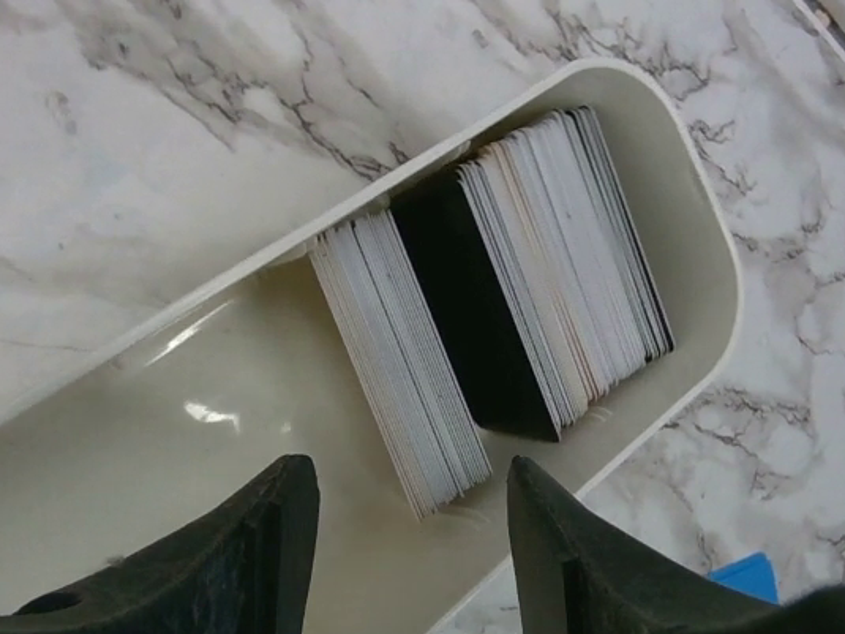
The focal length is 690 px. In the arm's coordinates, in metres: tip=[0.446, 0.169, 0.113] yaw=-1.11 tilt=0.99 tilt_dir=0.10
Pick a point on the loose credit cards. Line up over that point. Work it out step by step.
Loose credit cards: pixel (495, 309)
Going straight down, the gripper lands at: (293, 447)
Gap right in the image ≈ 0.048 m
Gap up in the image ≈ 0.042 m
Image right, in the arm's axes = (cos(yaw), sin(yaw)) = (cos(-1.11), sin(-1.11)) = (0.445, -0.896)
Image up, in the arm's axes = (-sin(yaw), cos(yaw)) = (0.896, 0.445)
Move = gap right × image right + gap up × image up = 0.048 × (0.445, -0.896) + 0.042 × (0.896, 0.445) = (0.059, -0.024) m
Goal = tip + move = (0.446, 0.169) + (0.059, -0.024) = (0.505, 0.145) m
Length of the move = √(0.059² + (-0.024)²) = 0.064 m
Lined up to begin with (within 0.02 m)? 0.064 ≥ 0.02, so no
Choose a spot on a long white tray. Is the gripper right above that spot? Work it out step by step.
Long white tray: pixel (76, 475)
Going straight down, the gripper lands at: (293, 447)
Gap right in the image ≈ -0.064 m
Gap up in the image ≈ -0.005 m
Image right, in the arm's axes = (cos(yaw), sin(yaw)) = (cos(-1.11), sin(-1.11)) = (0.445, -0.896)
Image up, in the arm's axes = (-sin(yaw), cos(yaw)) = (0.896, 0.445)
Move = gap right × image right + gap up × image up = -0.064 × (0.445, -0.896) + (-0.005) × (0.896, 0.445) = (-0.033, 0.055) m
Goal = tip + move = (0.446, 0.169) + (-0.033, 0.055) = (0.413, 0.224) m
Length of the move = √((-0.033)² + 0.055²) = 0.064 m
Lined up (within 0.02 m)? 0.064 ≥ 0.02, so no
